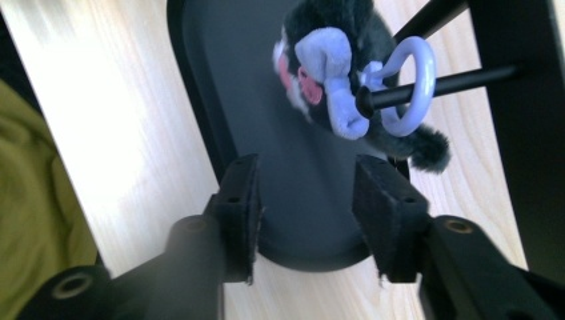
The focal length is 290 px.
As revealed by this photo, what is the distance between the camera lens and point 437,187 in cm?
26.5

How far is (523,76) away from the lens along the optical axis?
0.245 ft

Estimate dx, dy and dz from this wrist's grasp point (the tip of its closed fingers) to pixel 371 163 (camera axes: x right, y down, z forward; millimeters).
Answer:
(21, -5, -17)

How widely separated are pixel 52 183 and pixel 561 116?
0.418 metres

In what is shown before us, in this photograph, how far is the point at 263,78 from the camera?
259mm

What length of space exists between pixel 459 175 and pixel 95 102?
0.344 m

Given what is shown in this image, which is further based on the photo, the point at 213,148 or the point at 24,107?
the point at 24,107

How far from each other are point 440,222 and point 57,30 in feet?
1.123

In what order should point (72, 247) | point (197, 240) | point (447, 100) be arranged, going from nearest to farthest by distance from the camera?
point (197, 240), point (447, 100), point (72, 247)

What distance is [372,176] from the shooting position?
0.086 m

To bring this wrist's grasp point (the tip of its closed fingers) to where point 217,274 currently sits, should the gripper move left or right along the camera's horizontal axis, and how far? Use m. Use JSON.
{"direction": "left", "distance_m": 0.021}

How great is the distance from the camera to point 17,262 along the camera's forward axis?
321 mm

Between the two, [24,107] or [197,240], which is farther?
[24,107]

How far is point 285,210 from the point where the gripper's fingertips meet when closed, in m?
0.162

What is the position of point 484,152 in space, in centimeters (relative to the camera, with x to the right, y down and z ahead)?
(18.3, -0.6, 26.0)

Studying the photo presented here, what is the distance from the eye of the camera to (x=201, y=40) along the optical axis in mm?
258

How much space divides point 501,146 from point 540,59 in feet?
0.093

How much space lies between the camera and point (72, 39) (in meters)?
0.266

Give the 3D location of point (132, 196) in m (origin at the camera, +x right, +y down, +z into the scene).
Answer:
(-0.144, 0.036, 0.278)

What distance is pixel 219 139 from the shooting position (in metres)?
0.267

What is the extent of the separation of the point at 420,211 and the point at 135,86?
272 millimetres

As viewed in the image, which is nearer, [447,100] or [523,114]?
[523,114]

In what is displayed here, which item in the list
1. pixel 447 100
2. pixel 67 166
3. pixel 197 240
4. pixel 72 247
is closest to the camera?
pixel 197 240

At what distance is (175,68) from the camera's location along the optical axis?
0.263 meters

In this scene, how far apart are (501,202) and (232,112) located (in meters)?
0.260

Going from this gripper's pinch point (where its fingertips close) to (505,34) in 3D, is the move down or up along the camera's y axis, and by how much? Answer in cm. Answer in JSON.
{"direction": "up", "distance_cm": 4.0}

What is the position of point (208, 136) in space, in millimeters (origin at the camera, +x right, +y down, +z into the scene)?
(-68, -21, 267)
